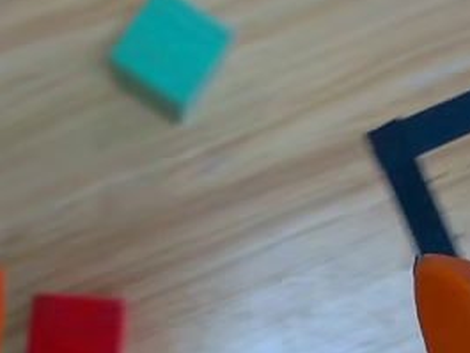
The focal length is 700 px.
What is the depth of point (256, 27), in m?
0.348
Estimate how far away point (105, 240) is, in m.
0.343
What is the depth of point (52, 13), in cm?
34.8
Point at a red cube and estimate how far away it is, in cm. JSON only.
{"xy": [75, 339], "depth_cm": 30.8}
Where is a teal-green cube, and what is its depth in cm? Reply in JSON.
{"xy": [171, 52], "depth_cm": 30.6}
